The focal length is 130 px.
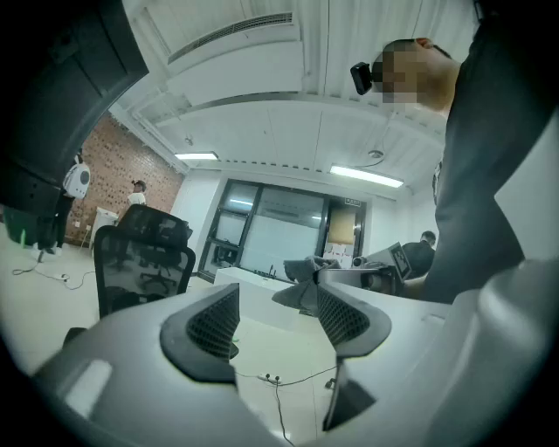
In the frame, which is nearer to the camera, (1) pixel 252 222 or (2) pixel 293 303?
(2) pixel 293 303

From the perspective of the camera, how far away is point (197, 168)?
135.44 inches

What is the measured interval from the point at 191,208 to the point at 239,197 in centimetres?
130.4

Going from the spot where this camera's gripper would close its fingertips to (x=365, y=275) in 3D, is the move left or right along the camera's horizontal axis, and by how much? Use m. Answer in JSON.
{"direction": "right", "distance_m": 0.113}

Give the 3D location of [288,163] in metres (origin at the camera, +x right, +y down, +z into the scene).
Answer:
(0.195, -1.244, 2.760)

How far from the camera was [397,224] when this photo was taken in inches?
89.95

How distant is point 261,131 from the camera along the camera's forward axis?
2.015 meters

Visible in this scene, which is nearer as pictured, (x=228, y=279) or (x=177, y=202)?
(x=228, y=279)

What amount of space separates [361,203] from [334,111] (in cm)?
223.8

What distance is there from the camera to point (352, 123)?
1430 mm

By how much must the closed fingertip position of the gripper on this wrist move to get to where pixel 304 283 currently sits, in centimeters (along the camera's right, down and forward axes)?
(2.5, 3.2, 5.7)

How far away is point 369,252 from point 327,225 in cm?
109.1

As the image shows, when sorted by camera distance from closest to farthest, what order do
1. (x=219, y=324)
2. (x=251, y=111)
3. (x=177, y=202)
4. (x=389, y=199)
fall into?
1. (x=219, y=324)
2. (x=251, y=111)
3. (x=389, y=199)
4. (x=177, y=202)

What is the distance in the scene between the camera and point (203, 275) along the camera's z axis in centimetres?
279.6

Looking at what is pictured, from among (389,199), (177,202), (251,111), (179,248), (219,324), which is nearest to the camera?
(219,324)

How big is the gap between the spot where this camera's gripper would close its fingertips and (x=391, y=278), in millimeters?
174

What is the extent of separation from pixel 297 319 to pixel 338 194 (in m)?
2.667

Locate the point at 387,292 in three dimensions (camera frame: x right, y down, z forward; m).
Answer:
(0.161, 0.108, 0.151)

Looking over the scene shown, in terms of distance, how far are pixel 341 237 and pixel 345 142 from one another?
1.975m

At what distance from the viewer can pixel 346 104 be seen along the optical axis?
117.1 centimetres

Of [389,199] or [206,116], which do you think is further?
[389,199]

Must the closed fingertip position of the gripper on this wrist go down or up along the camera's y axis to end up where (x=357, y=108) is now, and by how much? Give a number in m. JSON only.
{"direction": "up", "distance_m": 1.407}

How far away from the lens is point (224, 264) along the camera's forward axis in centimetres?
298.2

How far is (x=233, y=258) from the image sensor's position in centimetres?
298.2

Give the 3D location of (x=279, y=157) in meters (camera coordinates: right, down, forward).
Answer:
(-0.015, -1.322, 2.624)

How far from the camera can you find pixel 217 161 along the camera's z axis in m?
3.247

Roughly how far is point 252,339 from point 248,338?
0.056 m
